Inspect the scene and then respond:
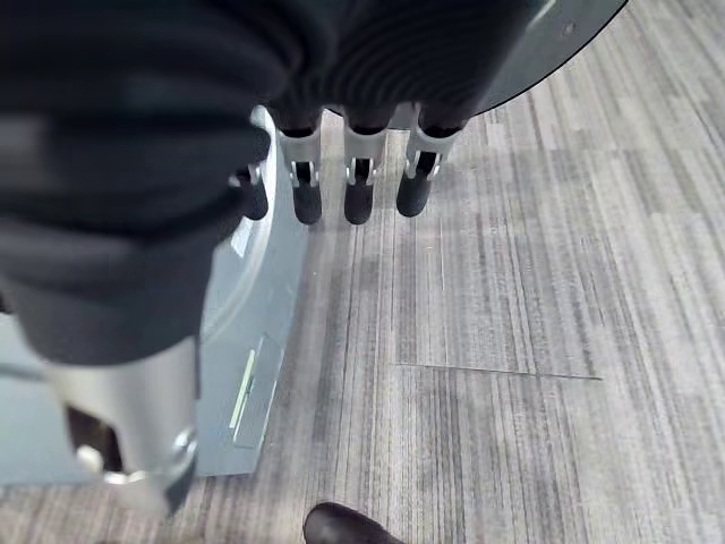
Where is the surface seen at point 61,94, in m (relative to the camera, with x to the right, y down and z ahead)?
(-0.039, -0.027, 0.047)

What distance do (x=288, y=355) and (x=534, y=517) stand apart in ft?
1.27

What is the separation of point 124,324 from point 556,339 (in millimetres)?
554

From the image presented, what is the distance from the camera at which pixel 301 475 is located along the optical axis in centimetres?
47.7

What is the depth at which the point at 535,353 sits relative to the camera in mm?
500

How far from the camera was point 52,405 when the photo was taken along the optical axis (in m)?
0.18

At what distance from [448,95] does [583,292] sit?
549 millimetres

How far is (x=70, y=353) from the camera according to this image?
67 millimetres

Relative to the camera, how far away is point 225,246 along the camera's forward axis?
1.087 feet

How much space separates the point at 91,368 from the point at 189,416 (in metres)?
0.03

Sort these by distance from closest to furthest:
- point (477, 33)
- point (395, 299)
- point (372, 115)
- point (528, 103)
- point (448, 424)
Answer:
point (477, 33) < point (372, 115) < point (448, 424) < point (395, 299) < point (528, 103)

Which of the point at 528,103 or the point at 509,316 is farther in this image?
the point at 528,103

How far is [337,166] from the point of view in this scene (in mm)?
722

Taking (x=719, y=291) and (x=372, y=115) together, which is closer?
(x=372, y=115)

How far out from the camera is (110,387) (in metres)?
0.07

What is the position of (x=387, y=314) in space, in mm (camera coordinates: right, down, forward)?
(53, 35, 556)

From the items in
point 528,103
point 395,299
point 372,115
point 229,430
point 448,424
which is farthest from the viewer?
point 528,103

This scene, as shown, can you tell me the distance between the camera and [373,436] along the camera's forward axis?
0.48 m

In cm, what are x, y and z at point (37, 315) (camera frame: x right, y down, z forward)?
(-5.6, 0.4, 6.2)

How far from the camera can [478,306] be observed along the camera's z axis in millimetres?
540

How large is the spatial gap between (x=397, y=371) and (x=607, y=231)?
414 mm

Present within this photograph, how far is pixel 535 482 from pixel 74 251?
529mm
